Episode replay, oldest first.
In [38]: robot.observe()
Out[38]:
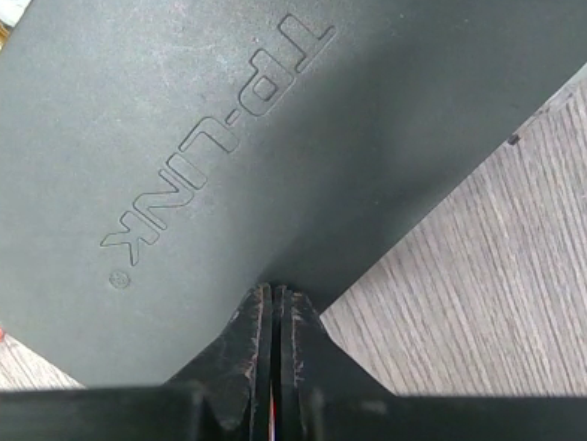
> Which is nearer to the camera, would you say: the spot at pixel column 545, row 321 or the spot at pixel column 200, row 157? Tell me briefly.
Closer: the spot at pixel column 200, row 157
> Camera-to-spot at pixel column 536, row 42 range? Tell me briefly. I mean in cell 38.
5.0 inches from the camera.
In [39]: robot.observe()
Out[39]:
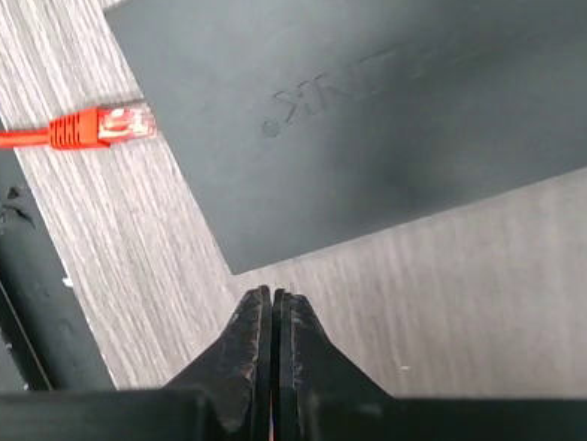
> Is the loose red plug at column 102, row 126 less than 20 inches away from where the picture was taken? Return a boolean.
true
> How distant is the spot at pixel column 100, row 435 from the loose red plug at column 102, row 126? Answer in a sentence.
That's roughly 7.7 inches.
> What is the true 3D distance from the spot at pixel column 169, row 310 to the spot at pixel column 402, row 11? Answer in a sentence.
It's about 6.1 inches.
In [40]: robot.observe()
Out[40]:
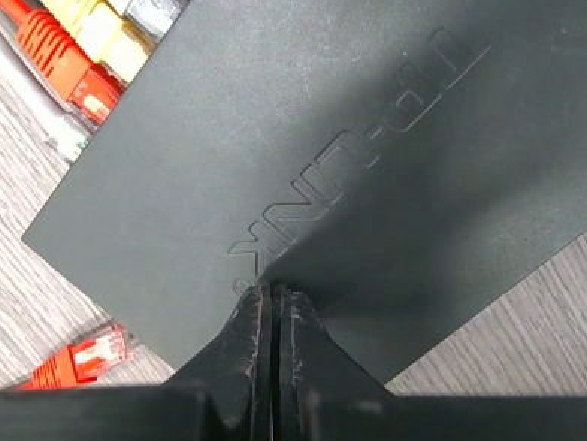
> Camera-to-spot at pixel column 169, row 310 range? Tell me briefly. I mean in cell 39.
10.0 inches from the camera.
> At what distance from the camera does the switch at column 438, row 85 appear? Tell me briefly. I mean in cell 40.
5.1 inches from the camera.
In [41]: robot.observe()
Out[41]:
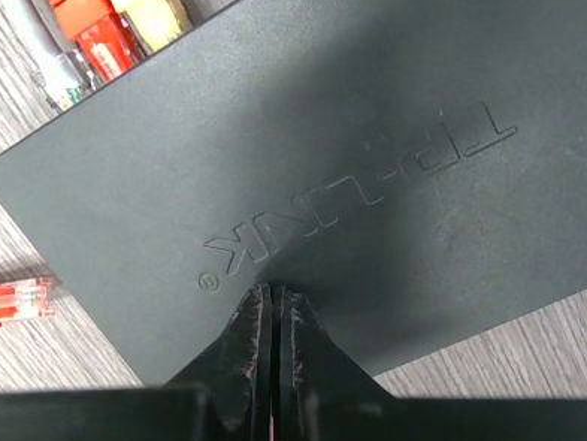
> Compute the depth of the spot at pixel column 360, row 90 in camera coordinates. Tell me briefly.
Approximately 5.2 inches.
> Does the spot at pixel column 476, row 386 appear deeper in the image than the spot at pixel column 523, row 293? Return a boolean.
true
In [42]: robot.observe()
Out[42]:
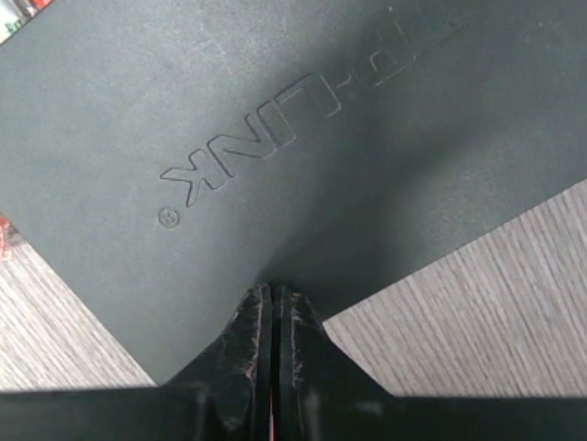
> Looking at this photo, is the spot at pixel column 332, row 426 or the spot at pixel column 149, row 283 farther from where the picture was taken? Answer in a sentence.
The spot at pixel column 149, row 283 is the farther one.
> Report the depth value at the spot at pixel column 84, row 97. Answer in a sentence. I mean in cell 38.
The camera is 5.4 inches from the spot at pixel column 84, row 97.
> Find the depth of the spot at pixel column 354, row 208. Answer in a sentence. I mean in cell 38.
It's about 5.6 inches away.
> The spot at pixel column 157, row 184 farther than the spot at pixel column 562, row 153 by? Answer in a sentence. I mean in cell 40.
My estimate is 0.8 inches.
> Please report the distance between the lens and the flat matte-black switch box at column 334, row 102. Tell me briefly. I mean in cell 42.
Around 5.3 inches.
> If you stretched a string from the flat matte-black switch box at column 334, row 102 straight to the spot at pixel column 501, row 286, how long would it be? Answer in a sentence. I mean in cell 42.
They're about 3.4 inches apart.
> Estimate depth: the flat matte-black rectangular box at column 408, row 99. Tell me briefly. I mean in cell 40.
About 5.2 inches.
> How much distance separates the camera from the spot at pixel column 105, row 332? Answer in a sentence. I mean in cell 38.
It's 6.3 inches away.
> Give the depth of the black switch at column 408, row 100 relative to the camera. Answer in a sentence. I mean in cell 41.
I'd estimate 5.2 inches.
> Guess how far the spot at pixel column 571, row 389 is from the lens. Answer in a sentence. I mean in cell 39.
It's roughly 9.7 inches from the lens.
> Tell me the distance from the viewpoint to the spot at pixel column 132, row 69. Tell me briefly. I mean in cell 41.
5.2 inches from the camera.
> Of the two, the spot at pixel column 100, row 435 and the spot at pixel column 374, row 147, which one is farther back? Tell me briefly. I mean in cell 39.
The spot at pixel column 374, row 147, I'd say.
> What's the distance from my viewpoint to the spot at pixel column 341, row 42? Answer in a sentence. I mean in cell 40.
It's about 5.1 inches away.
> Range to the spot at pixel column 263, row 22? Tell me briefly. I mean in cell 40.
About 5.2 inches from the camera.
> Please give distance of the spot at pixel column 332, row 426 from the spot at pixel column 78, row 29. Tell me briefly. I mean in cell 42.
Just about 4.8 inches.
